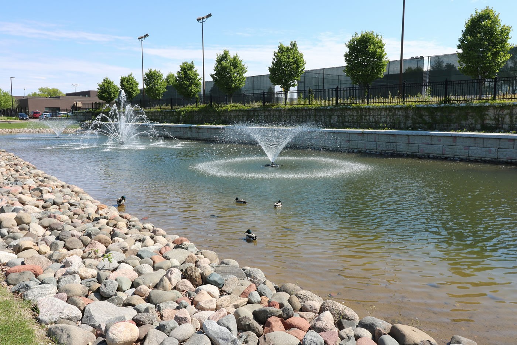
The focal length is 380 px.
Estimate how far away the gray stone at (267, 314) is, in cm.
359.8
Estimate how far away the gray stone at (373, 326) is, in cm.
352.5
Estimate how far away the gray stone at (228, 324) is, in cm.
335.2
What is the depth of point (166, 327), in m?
3.31
